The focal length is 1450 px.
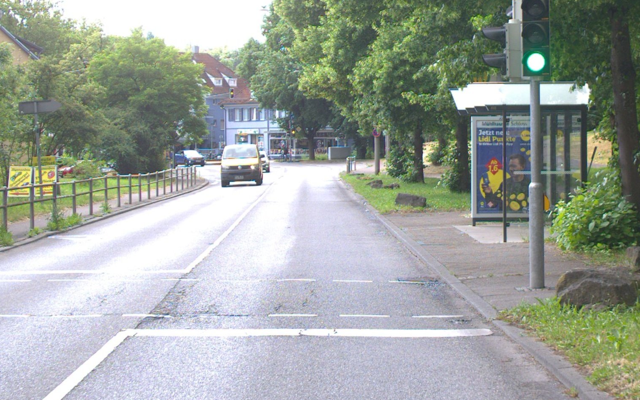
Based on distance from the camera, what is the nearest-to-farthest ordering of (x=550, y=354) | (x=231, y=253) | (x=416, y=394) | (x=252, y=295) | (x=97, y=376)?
(x=416, y=394) < (x=97, y=376) < (x=550, y=354) < (x=252, y=295) < (x=231, y=253)

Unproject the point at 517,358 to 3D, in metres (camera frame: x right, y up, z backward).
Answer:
(1.54, -1.23, -11.35)

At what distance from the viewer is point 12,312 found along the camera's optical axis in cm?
1486

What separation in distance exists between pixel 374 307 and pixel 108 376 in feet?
17.2

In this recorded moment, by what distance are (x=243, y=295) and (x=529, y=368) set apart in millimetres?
6409

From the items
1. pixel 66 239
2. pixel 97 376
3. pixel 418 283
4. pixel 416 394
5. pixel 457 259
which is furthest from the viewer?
pixel 66 239

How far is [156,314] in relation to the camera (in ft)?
47.6

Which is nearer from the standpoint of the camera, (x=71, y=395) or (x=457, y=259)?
(x=71, y=395)

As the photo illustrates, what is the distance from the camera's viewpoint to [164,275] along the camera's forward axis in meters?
19.2

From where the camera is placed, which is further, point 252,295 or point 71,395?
point 252,295

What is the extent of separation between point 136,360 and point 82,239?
17122 millimetres

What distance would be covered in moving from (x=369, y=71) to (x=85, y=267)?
23203mm

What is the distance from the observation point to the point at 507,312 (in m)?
14.5

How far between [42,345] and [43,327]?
119 cm

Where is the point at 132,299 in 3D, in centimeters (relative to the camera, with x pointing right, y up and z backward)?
(-207, -110, -1612)

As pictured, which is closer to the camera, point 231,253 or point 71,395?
point 71,395

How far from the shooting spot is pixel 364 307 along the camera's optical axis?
50.3ft

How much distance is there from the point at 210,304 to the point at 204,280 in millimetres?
3158

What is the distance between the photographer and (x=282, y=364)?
438 inches

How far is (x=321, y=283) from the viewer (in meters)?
18.0

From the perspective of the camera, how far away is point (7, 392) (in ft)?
32.4

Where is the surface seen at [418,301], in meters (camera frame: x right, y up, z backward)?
(1.10, -1.11, -16.06)

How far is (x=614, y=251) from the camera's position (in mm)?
20211
